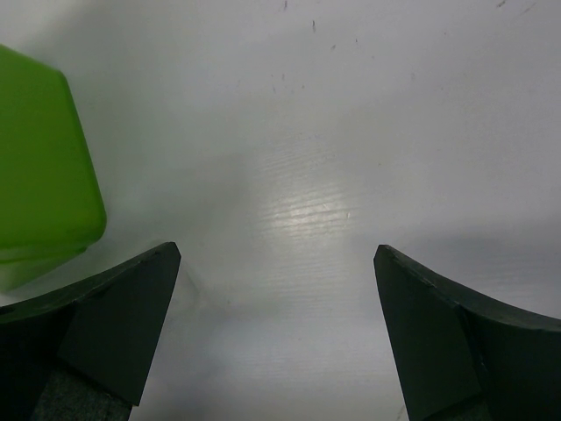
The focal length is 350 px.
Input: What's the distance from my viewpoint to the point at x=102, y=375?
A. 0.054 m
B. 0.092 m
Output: B
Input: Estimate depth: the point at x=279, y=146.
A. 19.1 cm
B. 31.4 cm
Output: B
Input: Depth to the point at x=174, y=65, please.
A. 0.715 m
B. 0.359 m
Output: B
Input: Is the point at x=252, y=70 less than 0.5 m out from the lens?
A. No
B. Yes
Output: B
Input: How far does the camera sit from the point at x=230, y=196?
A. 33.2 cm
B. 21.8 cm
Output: A
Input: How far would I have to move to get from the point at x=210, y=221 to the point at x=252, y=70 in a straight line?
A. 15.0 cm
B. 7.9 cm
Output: A
